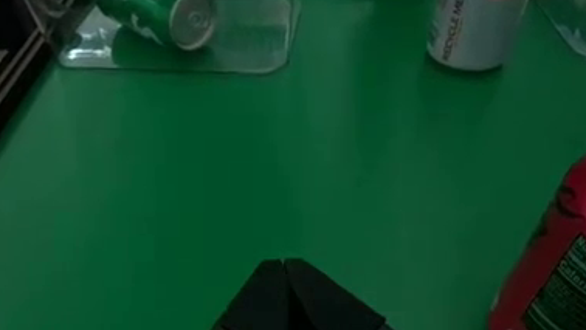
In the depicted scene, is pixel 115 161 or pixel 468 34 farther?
pixel 468 34

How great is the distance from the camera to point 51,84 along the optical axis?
1.495ft

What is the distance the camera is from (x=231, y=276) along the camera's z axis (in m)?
0.303

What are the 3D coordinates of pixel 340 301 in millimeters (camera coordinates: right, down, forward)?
(8, 23, 83)

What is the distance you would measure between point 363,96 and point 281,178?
11.6 centimetres

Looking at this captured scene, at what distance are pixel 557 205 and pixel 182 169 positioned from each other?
24.8 cm

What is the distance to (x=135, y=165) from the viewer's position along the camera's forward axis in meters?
0.375

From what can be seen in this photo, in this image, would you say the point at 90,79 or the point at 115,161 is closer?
the point at 115,161

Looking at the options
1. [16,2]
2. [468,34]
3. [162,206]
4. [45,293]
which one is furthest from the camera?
[16,2]

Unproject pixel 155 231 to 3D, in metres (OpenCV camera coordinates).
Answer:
(-0.093, 0.045, 0.328)

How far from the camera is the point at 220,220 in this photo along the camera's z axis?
335 millimetres

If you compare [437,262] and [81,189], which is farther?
[81,189]

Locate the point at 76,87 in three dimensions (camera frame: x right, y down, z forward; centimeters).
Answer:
(-20.2, -7.2, 45.1)

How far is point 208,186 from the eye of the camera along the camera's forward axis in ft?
1.175

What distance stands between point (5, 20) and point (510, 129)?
233.5 cm

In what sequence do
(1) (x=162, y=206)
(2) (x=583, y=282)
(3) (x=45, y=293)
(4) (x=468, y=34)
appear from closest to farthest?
(2) (x=583, y=282) < (3) (x=45, y=293) < (1) (x=162, y=206) < (4) (x=468, y=34)

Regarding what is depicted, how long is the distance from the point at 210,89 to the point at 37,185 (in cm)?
16.7

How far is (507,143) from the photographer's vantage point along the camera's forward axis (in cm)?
38.7

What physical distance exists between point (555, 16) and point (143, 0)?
385 mm

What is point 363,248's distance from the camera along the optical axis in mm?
318

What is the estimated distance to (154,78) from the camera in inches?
18.05

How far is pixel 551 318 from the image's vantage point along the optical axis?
21.7cm

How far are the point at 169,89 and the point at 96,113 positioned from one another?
6.8 centimetres
